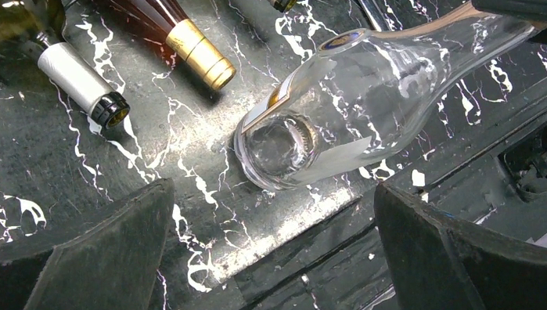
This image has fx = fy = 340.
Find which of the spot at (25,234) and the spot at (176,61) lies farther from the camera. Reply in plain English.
Depth comparison of the spot at (25,234) and the spot at (176,61): the farther is the spot at (176,61).

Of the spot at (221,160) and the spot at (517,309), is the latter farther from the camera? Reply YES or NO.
NO

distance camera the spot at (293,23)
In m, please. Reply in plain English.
The z-distance from the camera to the spot at (293,23) is 0.379 m.

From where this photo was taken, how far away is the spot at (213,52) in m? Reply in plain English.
Judging by eye, the spot at (213,52) is 0.298 m from the camera.

